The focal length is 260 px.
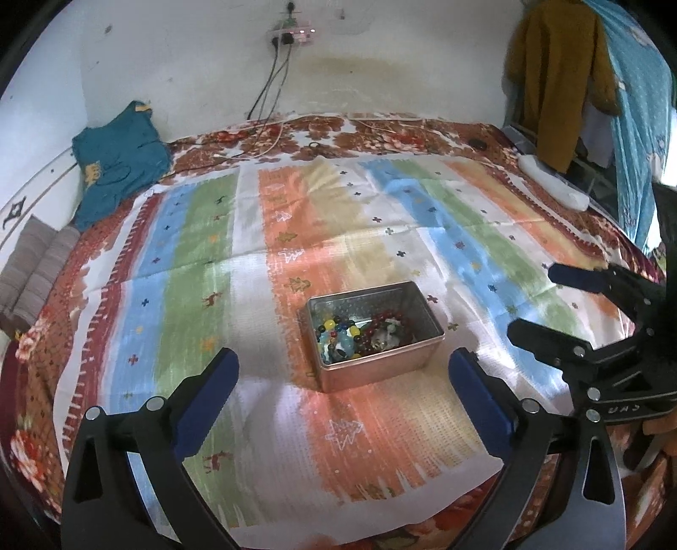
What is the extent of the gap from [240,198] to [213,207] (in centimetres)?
7.0

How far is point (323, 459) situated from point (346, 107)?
1180mm

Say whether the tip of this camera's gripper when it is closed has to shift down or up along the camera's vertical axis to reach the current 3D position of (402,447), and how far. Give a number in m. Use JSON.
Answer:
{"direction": "down", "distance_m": 0.141}

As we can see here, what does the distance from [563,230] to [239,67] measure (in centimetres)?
130.8

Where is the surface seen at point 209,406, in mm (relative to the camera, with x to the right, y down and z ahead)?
(-50, 48, 79)

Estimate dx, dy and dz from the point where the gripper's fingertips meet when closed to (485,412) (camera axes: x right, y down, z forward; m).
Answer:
(0.050, 0.012, -0.059)

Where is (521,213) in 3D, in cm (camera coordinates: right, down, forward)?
(53.8, -19.8, 63.7)

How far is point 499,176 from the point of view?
82.5cm

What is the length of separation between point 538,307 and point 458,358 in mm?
415

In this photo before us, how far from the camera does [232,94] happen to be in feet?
2.563

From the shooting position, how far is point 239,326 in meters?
0.328

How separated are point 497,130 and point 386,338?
1.287m

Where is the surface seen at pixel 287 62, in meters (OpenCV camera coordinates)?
(-0.221, -0.856, 0.744)

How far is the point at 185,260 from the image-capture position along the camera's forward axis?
415 millimetres

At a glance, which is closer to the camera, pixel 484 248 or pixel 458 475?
pixel 458 475

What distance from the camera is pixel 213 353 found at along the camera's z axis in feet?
0.968

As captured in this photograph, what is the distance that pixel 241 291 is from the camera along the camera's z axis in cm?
37.4

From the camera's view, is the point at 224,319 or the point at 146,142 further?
the point at 146,142

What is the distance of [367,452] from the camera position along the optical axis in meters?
0.223

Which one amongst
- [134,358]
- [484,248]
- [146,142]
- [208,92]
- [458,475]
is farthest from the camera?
[208,92]

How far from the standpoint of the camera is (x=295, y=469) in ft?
0.672

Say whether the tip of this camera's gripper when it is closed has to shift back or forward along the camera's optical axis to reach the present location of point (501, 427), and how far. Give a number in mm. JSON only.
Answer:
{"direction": "back", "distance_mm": 70}

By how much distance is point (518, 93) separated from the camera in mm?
893

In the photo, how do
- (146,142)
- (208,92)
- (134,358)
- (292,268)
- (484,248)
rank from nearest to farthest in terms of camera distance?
(134,358), (292,268), (484,248), (146,142), (208,92)

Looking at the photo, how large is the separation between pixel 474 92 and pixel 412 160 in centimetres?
70.7

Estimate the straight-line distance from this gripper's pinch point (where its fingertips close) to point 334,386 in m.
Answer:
0.160

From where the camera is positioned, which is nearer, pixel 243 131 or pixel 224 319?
pixel 224 319
